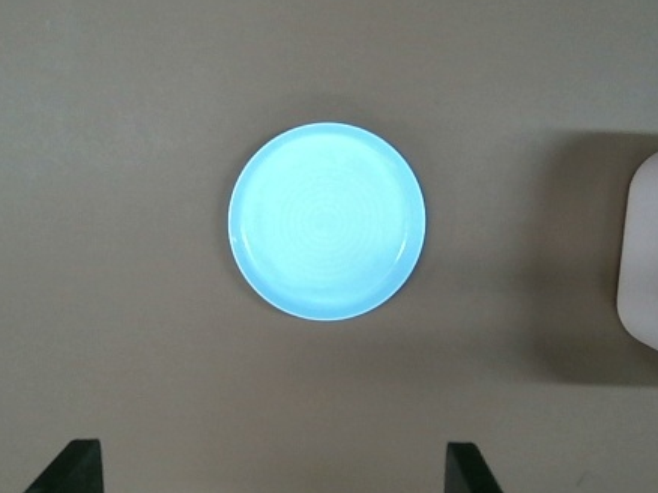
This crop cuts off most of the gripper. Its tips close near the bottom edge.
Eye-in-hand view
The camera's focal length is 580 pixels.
Operator: How far forward of the tool tip is the light blue plate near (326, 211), along the tool axis (metres)? Answer in a sentence.
Robot: Along where the gripper points, the separation between its tips and the light blue plate is 0.403 m.
Operator: Can you confirm the light blue plate lies to the right of the end effector? (Y/N)
Robot: Y
Operator: up/down in my cam frame to face the light blue plate
Answer in a sentence.
Robot: For the jaws to point directly at the light blue plate, the camera frame direction is up.
